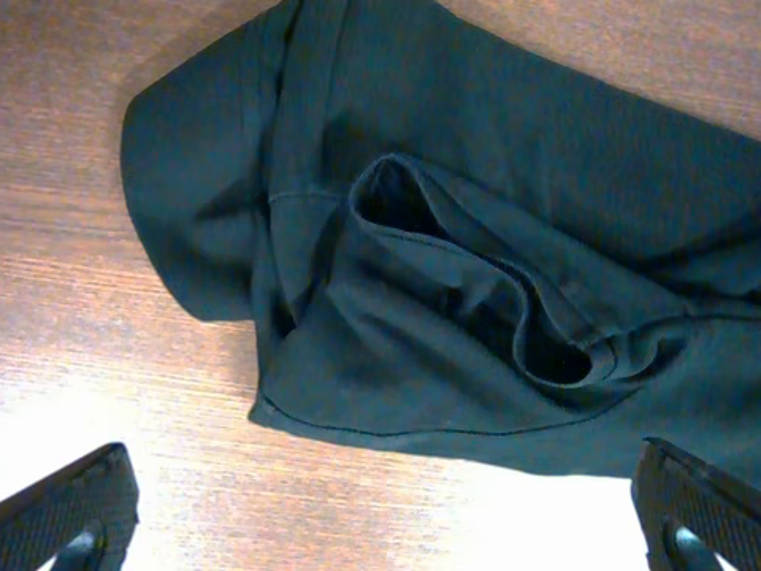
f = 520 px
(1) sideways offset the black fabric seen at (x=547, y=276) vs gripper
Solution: right: 74 millimeters
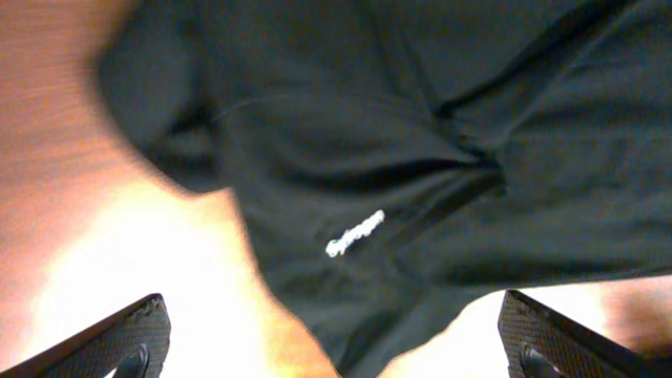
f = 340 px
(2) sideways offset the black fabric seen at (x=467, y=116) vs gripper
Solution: right: 93 millimeters
